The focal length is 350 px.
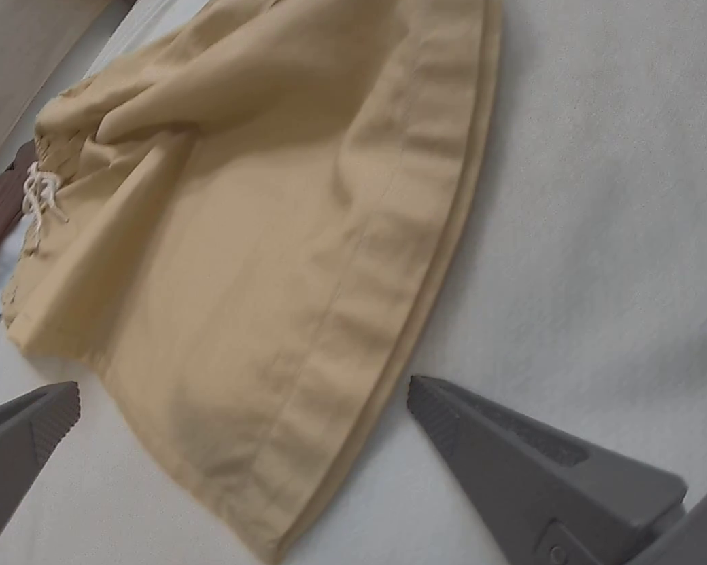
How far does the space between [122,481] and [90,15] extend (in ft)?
4.438

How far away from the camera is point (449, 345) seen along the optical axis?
3.38 inches

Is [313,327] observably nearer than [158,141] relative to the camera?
Yes

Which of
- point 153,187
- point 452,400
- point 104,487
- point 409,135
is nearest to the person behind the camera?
point 452,400

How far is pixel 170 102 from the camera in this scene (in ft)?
0.492

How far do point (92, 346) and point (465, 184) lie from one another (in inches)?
7.64

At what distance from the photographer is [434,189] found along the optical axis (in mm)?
94

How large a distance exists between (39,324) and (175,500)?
0.392ft

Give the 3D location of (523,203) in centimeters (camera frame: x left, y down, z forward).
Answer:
(-4.3, -1.8, 8.7)

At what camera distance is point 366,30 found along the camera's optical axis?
10.6 centimetres

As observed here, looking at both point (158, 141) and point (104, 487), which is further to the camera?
point (158, 141)

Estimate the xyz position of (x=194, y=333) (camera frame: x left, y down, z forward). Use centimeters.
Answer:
(6.0, 2.2, 12.8)

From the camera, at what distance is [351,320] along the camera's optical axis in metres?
0.097

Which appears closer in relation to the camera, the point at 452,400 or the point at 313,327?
the point at 452,400

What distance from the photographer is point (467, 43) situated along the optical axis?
0.300 ft

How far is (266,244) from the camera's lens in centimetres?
12.5

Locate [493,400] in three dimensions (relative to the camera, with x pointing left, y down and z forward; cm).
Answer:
(-3.1, 2.6, 7.9)

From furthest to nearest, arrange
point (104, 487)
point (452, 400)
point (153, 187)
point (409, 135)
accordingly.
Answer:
point (153, 187) > point (104, 487) > point (409, 135) > point (452, 400)

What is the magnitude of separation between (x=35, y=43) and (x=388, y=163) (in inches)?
48.31

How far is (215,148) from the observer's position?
162 millimetres

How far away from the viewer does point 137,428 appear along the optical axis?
12.2 centimetres

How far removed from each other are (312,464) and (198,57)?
17.4 centimetres

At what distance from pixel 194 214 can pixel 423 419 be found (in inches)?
5.26
